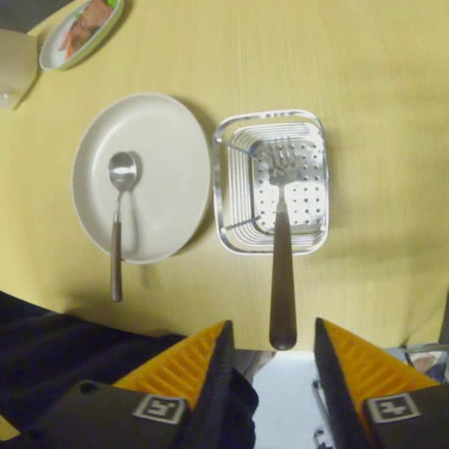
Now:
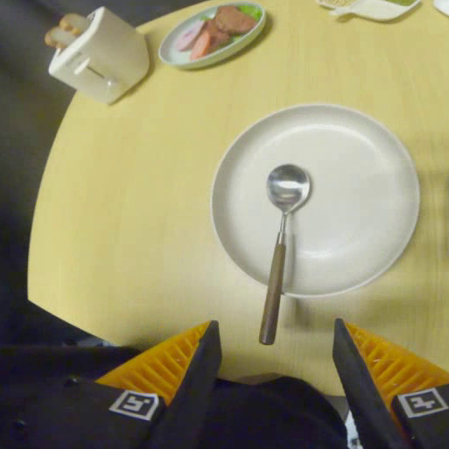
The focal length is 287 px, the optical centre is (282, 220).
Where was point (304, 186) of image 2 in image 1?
[132, 170]
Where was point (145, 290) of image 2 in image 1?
[60, 265]
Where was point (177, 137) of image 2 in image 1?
[57, 135]
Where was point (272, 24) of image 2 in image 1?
[130, 10]
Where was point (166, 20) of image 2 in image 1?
[52, 20]
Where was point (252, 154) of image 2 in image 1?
[98, 145]
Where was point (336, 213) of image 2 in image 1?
[161, 190]
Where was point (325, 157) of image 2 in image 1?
[148, 141]
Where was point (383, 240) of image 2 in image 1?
[194, 212]
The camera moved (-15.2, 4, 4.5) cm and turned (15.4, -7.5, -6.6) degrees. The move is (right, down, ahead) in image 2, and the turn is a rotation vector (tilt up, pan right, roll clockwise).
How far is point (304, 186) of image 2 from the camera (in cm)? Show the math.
Match in image 1: (132, 170)
Lens distortion: too large to triangulate
Depth by eye: about 29.1 cm
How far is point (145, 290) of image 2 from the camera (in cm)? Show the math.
Match in image 1: (60, 265)
Lens distortion: too large to triangulate
Depth by eye: about 33.0 cm
